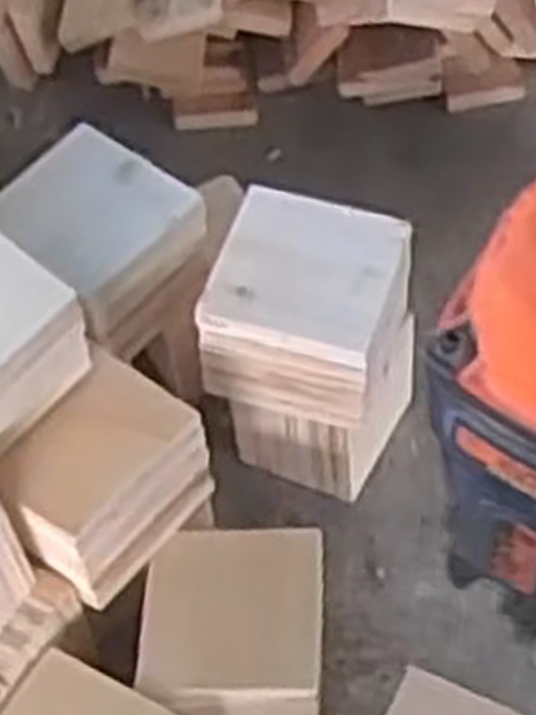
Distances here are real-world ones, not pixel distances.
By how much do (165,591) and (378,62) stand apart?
0.405m

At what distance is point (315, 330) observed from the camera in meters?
0.723

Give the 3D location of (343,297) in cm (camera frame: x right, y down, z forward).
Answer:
(4.0, -3.1, 73.4)

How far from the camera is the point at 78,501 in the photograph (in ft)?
2.284

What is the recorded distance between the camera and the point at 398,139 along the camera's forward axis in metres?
1.026

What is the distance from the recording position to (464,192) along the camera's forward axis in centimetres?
100.3

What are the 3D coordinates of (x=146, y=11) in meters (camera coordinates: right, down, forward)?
(-0.075, -0.218, 0.911)

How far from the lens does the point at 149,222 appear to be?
2.572ft

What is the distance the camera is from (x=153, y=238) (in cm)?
77.7

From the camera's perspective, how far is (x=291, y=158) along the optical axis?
1.043 meters

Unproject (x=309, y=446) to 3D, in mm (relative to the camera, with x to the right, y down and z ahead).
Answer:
(25, 52, 818)

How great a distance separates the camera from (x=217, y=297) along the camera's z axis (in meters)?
0.729

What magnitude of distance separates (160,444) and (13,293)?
10.9 cm

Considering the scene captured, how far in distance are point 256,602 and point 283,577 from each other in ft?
0.067

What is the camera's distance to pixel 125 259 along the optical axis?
2.526 feet
